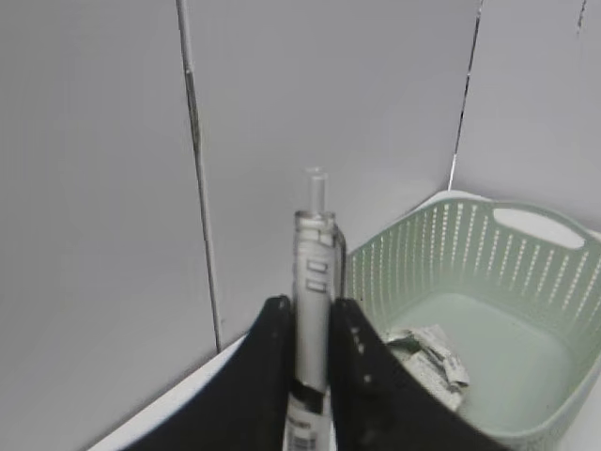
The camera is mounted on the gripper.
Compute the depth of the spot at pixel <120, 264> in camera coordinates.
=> Approx. 11 in.
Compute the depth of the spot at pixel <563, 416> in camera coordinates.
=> Approx. 9 in.
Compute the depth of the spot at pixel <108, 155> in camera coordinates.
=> Approx. 10 in.
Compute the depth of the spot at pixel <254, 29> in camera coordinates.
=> Approx. 12 in.
